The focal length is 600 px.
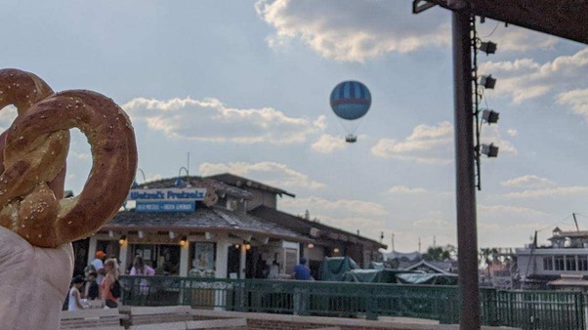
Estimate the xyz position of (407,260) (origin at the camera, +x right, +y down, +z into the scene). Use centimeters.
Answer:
(1080, 905, 5749)

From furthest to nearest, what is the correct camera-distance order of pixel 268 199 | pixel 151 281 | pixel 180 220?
pixel 268 199, pixel 180 220, pixel 151 281

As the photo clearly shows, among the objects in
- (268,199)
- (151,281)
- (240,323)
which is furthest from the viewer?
(268,199)

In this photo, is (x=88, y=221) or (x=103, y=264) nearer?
(x=88, y=221)

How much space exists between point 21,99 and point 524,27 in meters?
12.8

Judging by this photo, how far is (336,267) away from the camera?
2176cm

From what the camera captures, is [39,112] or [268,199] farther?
[268,199]

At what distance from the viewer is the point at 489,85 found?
1160cm

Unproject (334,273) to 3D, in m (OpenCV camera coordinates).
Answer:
(1.45, 3.91, 21.66)

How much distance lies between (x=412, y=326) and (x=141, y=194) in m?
14.8

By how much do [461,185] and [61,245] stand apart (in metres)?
9.61

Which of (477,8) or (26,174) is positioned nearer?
(26,174)

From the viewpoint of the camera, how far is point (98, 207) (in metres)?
2.46

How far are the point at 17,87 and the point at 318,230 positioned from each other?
2580 centimetres

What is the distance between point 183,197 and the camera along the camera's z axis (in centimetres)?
2360

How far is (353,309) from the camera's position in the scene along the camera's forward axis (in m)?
13.9

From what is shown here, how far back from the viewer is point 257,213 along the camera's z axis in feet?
103

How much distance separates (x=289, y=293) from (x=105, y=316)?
200 inches

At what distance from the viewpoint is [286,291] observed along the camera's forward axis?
14721mm

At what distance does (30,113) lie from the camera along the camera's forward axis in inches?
101

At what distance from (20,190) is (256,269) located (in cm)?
2265

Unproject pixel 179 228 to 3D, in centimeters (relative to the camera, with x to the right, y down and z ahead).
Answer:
(-419, 233, 2185)

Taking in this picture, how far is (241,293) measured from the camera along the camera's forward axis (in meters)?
15.4
